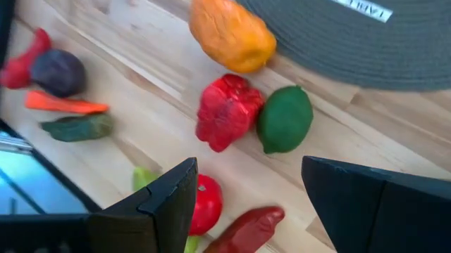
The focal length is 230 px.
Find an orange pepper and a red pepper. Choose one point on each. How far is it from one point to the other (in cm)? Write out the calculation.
Orange pepper: pixel (232, 35), depth ≈ 20.2 cm
Red pepper: pixel (227, 112), depth ≈ 20.7 cm
Gap in the image plane ≈ 6.8 cm
Depth gap = 20.7 - 20.2 = 0.5 cm
Total distance = sqrt(gap in the image plane^2 + depth gap^2) = sqrt(6.8^2 + 0.5^2) = 6.8 cm
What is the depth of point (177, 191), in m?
0.075
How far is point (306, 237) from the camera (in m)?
0.258
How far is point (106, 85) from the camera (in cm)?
32.5
